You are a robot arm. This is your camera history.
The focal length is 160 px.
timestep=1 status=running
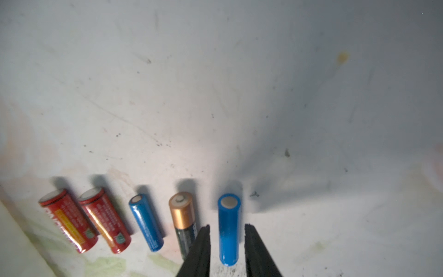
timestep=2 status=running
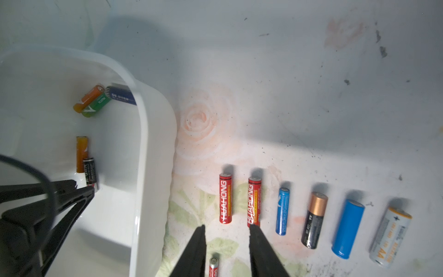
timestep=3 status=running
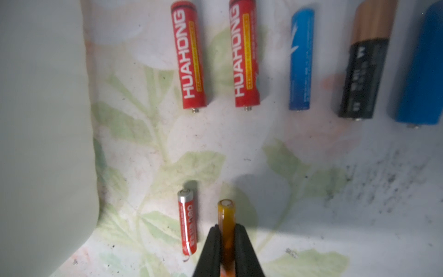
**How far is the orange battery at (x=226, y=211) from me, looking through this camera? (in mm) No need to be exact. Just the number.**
87

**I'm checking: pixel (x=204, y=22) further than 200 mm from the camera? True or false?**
False.

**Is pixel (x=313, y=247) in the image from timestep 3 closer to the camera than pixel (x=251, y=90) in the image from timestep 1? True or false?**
False.

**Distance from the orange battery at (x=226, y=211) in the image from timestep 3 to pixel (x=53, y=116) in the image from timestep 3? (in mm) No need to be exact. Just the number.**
98

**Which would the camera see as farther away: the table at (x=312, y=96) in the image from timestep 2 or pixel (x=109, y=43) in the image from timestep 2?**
pixel (x=109, y=43) in the image from timestep 2

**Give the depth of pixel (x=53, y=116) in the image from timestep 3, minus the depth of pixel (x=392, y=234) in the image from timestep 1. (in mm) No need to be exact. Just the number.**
-25

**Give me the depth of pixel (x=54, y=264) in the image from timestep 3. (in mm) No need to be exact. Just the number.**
84

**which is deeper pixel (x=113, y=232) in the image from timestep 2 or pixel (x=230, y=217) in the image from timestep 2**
pixel (x=113, y=232) in the image from timestep 2

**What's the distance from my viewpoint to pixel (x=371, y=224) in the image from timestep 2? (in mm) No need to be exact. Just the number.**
145

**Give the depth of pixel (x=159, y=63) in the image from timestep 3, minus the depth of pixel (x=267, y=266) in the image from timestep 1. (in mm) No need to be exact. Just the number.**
30

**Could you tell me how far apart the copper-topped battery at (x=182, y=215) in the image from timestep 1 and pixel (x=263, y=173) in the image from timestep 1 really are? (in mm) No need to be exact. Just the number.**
54

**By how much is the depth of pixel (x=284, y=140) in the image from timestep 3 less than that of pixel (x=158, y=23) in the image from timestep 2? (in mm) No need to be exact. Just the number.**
74

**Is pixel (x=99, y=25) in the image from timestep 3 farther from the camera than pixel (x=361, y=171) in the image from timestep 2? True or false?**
False.

